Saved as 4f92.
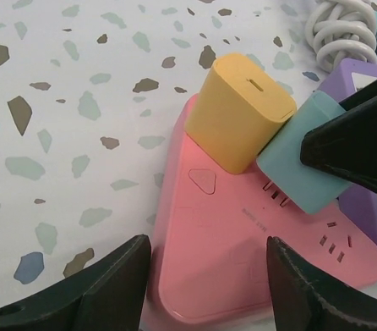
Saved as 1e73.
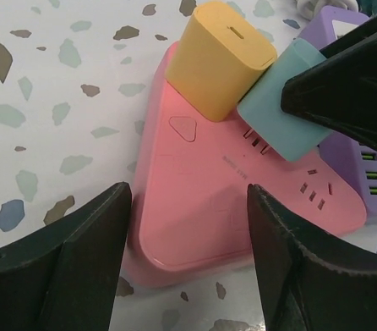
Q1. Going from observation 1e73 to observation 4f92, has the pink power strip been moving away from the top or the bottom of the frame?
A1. The top

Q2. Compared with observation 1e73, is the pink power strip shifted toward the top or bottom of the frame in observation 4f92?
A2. Bottom

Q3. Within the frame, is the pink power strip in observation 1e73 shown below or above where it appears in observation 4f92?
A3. Above

